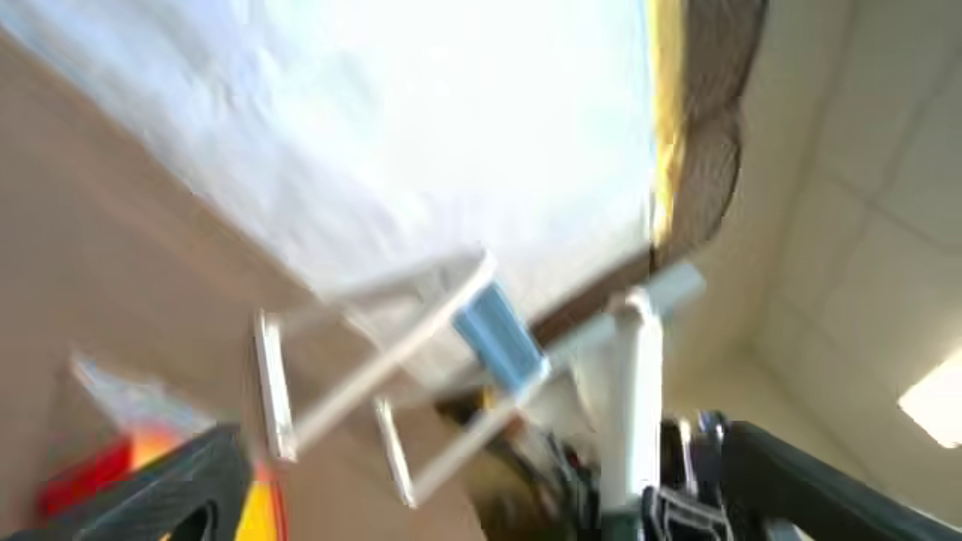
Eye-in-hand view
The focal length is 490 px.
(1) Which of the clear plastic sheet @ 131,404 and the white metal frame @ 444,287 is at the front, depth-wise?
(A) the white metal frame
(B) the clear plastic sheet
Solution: B
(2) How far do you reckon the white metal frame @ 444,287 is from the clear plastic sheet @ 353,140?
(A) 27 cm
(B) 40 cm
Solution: A
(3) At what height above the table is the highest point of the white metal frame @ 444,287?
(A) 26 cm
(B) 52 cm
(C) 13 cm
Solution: A
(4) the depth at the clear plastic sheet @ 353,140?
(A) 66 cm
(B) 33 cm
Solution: A
